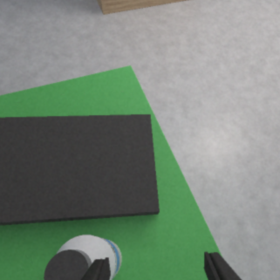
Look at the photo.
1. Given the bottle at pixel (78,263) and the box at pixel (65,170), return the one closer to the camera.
The bottle, by the look of it.
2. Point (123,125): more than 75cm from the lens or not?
no
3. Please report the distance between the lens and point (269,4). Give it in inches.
Somewhere near 73.4in.
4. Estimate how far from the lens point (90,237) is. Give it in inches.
Maybe 7.0in.
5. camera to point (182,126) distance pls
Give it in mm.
It's 1217mm away.
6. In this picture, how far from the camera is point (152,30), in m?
I'd estimate 1.645m.
